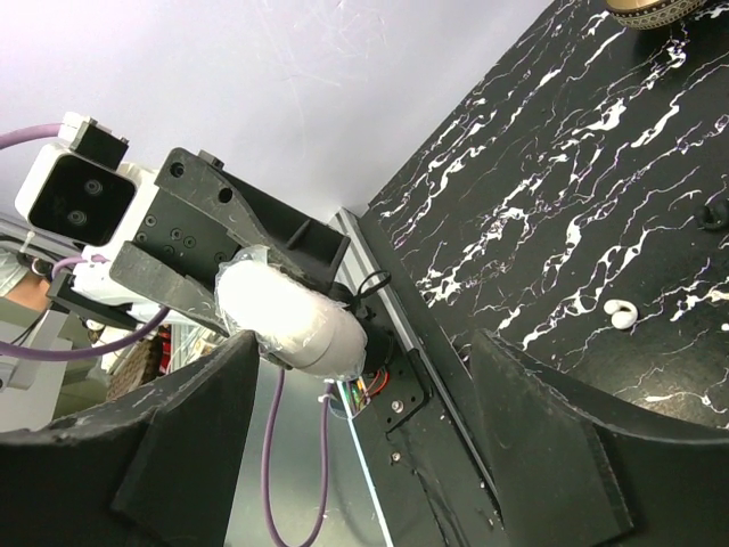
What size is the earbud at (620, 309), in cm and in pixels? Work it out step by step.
Real span ≈ 2.7 cm
Endpoints: (614, 299), (631, 327)
Span in pixels = √((631 − 614)² + (327 − 299)²) = 33 px
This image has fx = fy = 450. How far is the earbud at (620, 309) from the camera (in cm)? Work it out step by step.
Distance = focal length × real span / span in pixels = 450 × 2.7 / 33 = 36.8 cm
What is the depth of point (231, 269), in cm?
16.7
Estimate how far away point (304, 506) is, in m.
0.560
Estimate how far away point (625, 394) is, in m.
0.361
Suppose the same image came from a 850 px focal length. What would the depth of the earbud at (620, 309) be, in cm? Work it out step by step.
Distance = focal length × real span / span in pixels = 850 × 2.7 / 33 = 69.5 cm
